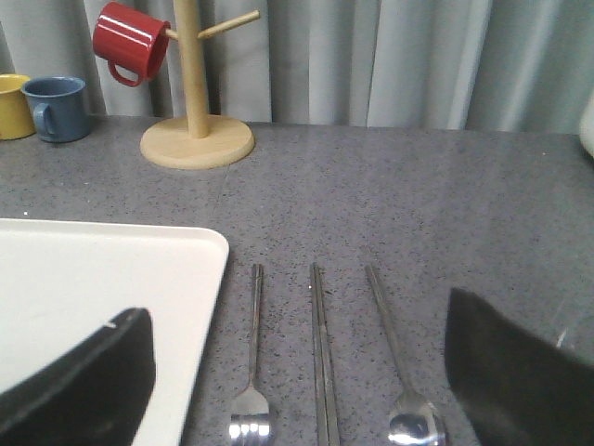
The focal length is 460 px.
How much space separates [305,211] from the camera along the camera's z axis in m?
0.492

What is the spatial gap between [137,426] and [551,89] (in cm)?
72.4

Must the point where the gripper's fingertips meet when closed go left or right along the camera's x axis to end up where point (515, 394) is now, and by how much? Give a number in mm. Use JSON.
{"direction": "right", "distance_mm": 38}

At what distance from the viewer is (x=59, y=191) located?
0.506 m

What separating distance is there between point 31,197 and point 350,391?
0.392 m

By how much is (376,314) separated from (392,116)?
1.259ft

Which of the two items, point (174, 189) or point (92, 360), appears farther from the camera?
point (174, 189)

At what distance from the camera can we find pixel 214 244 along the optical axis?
1.411 feet

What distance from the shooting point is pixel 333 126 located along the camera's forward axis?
2.220 ft

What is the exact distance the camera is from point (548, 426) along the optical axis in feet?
0.246

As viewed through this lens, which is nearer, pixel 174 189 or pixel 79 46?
pixel 174 189

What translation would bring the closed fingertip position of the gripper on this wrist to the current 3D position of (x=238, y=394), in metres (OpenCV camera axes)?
(-0.041, 0.091, 0.193)

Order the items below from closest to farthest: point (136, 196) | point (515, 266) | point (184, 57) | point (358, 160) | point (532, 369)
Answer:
point (532, 369) → point (515, 266) → point (136, 196) → point (184, 57) → point (358, 160)

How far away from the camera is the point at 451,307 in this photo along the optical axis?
0.377 feet

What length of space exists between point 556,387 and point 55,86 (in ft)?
2.238

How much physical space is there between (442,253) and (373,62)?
319 mm

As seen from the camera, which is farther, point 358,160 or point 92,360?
point 358,160

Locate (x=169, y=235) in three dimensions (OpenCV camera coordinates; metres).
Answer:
(-0.119, 0.022, 0.438)

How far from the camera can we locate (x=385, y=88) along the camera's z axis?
2.133 feet

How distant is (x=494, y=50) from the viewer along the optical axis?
2.073 ft

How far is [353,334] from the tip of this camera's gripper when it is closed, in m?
0.250

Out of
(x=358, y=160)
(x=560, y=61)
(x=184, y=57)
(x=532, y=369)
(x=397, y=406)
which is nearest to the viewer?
(x=532, y=369)

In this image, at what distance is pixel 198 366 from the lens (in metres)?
0.311

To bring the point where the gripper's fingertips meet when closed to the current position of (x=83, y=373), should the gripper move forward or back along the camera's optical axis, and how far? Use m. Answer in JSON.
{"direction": "back", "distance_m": 0.033}

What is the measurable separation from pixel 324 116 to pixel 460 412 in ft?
1.539

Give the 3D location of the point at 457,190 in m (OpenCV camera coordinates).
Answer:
(0.191, -0.025, 0.537)

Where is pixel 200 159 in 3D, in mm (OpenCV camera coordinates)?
(-114, -65, 559)
